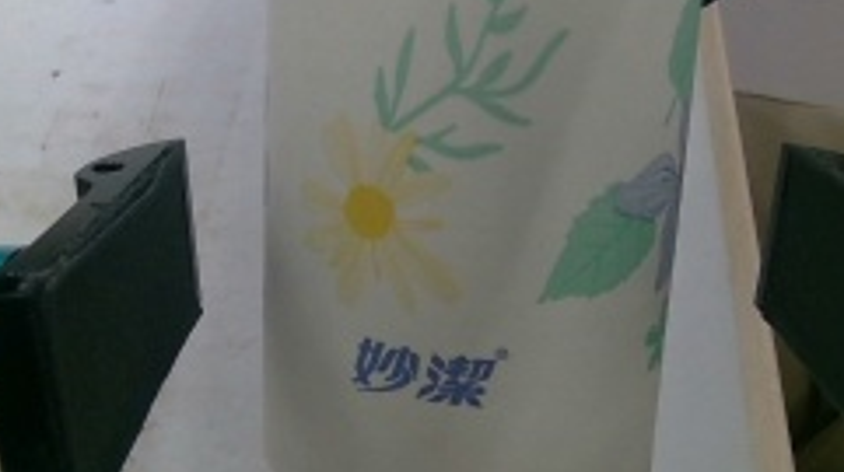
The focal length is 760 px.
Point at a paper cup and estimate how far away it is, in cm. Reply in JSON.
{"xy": [481, 134], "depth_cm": 7.4}
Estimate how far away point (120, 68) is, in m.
0.231
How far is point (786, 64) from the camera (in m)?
1.006
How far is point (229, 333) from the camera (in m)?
0.187
